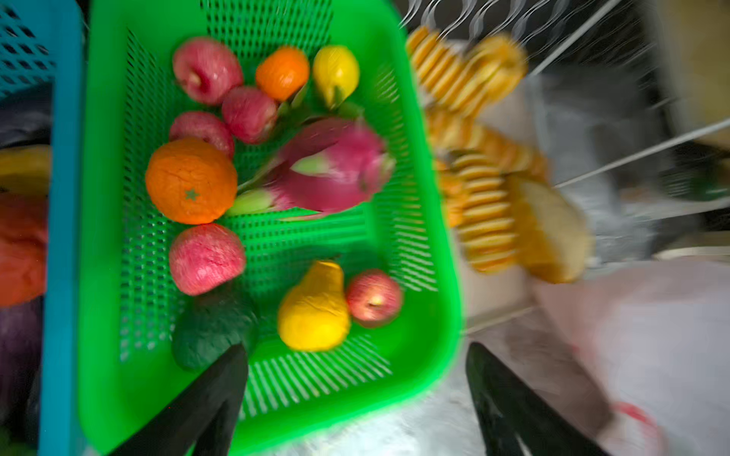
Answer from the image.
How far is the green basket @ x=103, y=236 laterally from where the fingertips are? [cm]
Left: 16.6 centimeters.
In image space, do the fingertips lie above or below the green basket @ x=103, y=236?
Below.
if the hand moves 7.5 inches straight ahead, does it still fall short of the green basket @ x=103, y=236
No.
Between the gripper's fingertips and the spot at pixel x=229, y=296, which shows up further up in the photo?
The spot at pixel x=229, y=296.
